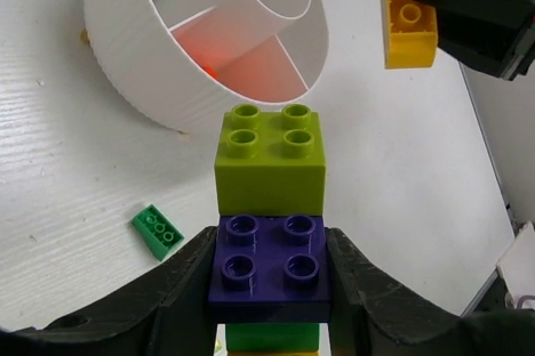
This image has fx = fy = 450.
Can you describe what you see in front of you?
I see purple, lime and green toy bricks at my black gripper fingers, above a white surface with a round white divided container, a small green brick on its own and a yellow brick beside something black at the top right.

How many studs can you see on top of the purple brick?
Four

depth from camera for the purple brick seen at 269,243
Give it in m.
0.128 m

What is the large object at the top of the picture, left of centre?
A round white divided container

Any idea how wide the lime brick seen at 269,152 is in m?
0.032 m

